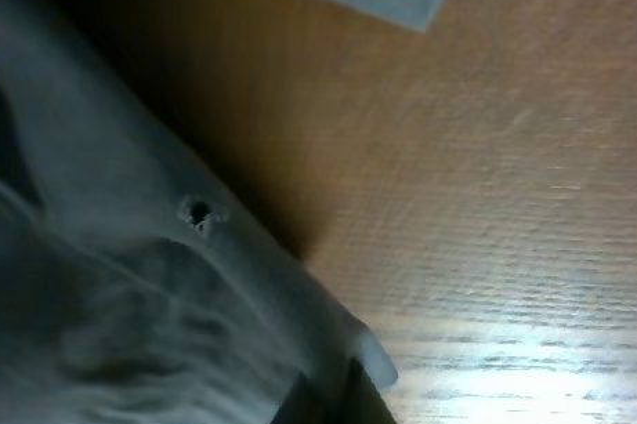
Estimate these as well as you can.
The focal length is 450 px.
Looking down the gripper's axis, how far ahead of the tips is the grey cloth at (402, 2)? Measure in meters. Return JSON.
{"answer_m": 0.061}
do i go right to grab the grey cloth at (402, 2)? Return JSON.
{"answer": true}
